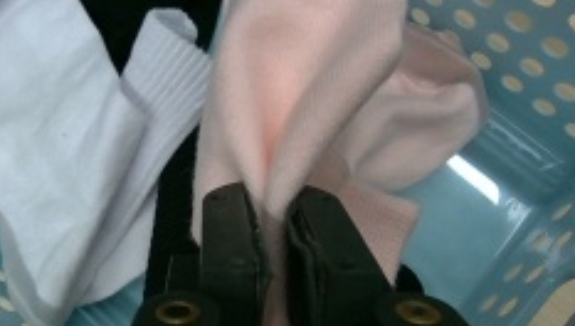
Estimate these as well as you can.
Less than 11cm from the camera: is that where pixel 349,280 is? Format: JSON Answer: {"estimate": true}
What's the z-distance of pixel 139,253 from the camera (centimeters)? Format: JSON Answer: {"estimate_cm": 21}
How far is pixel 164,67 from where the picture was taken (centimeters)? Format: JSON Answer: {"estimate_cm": 21}
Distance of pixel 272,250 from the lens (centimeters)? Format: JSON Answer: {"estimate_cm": 10}
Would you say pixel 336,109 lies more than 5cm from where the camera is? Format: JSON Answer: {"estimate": true}
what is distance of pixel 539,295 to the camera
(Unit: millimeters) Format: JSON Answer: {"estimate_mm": 184}
